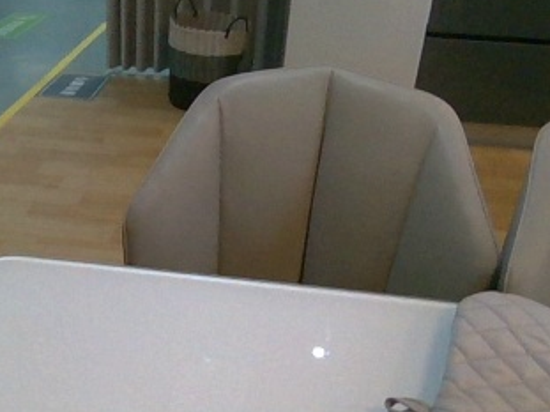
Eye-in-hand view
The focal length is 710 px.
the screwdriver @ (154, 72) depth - not found
pixel (108, 333) camera distance - 70 cm
the chairs @ (317, 181) camera range - 89 cm
